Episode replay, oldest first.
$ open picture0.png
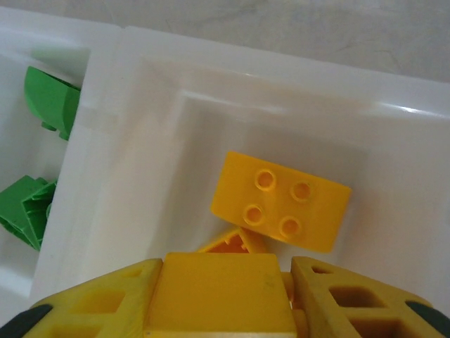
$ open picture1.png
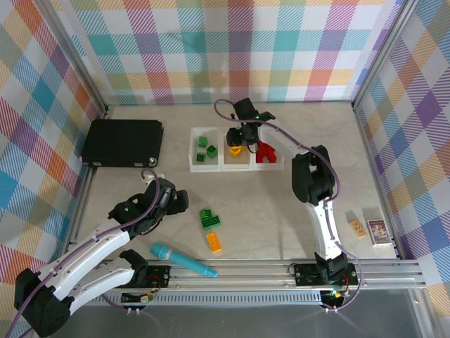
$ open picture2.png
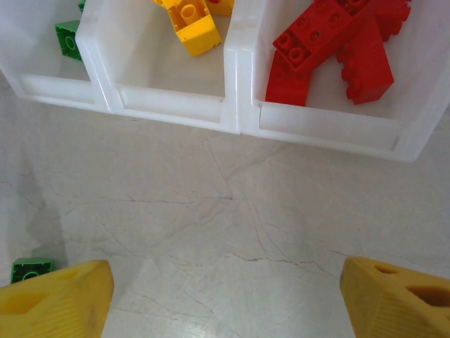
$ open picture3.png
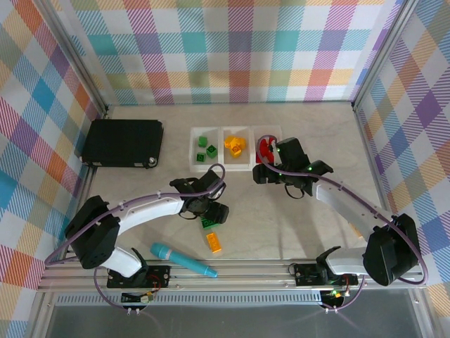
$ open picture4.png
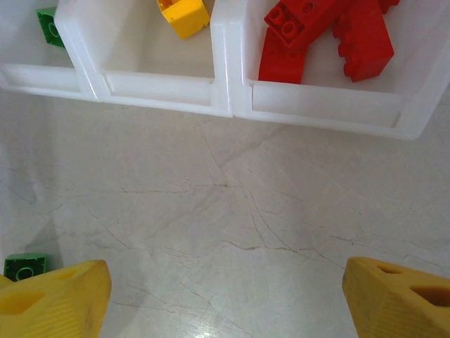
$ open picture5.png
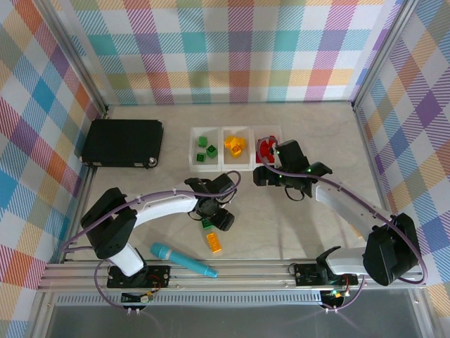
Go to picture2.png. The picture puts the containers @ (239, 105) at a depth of 197 millimetres.
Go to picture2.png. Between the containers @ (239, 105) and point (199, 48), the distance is 95 millimetres.
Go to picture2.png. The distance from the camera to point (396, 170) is 207 millimetres.
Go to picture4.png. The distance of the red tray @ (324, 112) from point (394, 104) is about 39 millimetres.
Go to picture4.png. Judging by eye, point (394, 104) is 160 millimetres from the camera.
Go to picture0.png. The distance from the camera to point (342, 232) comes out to 150 millimetres.
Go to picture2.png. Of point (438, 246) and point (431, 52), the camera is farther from point (438, 246).
